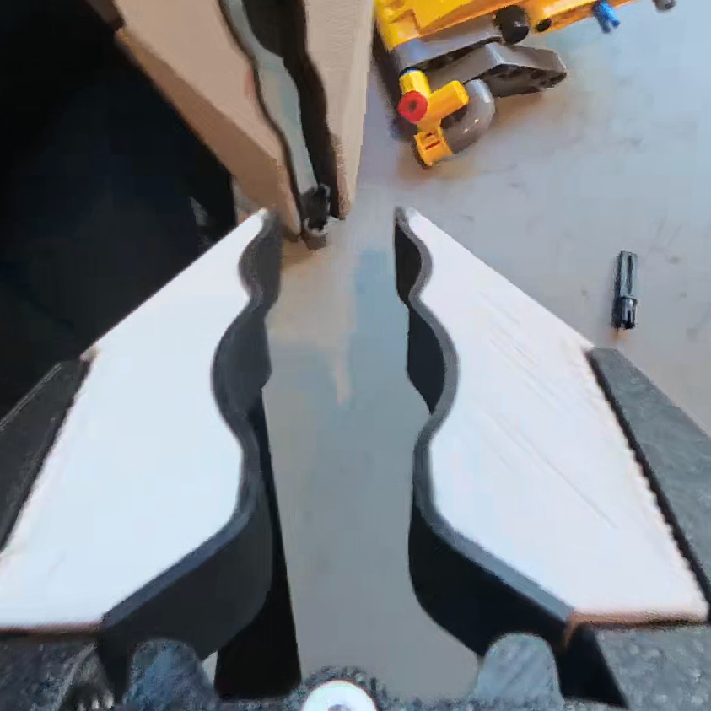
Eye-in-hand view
### Between the point at (636, 232) and the point at (596, 508), which is at greater depth?
The point at (636, 232).

### Checking: how far is the point at (18, 694) from my camera right now?
60 millimetres.

### Give me the depth of the point at (320, 675).
157 millimetres.

### Give the depth of the point at (385, 438) relative to the camera.
174 millimetres.

### depth of the point at (533, 255)
189 millimetres.

### The point at (164, 36): less than 90 millimetres from camera? (Y/N)
N.

### What is the direct line distance between the point at (320, 675) and the point at (636, 232)?
142 millimetres.

